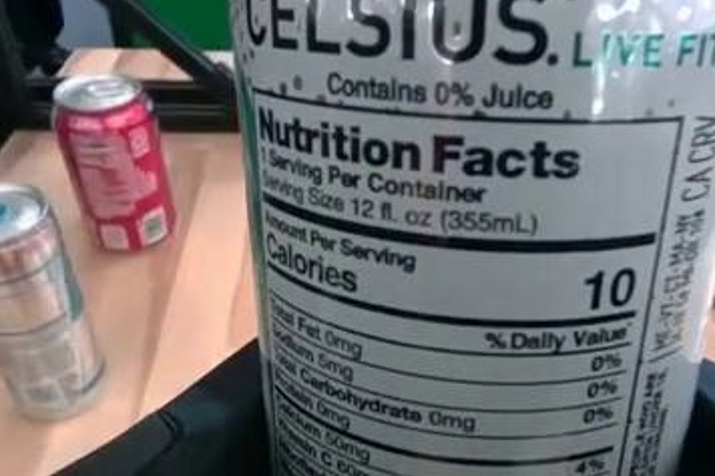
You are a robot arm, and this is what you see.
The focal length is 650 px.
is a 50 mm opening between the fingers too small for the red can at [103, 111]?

Yes.

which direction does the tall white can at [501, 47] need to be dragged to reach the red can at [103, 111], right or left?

Left.

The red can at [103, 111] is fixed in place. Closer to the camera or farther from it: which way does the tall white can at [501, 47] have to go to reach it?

Farther.

